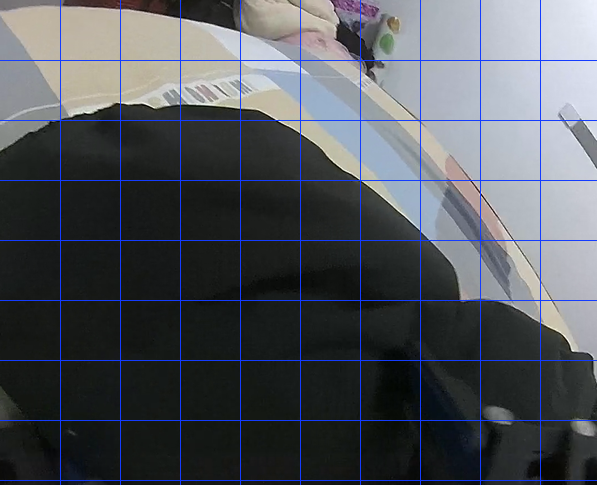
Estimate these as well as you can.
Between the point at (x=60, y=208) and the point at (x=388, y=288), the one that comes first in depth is the point at (x=60, y=208).
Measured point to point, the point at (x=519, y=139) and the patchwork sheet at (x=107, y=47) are 1696 millimeters apart.
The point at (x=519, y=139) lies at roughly 1345 millimeters from the camera.
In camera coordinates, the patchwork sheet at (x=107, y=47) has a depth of 211 millimeters.
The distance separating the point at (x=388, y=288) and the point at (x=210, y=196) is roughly 63 millimeters.
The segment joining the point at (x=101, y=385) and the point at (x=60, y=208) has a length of 51 millimeters.
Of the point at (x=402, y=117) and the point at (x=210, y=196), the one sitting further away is the point at (x=402, y=117).
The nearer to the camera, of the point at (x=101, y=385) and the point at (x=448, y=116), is the point at (x=101, y=385).
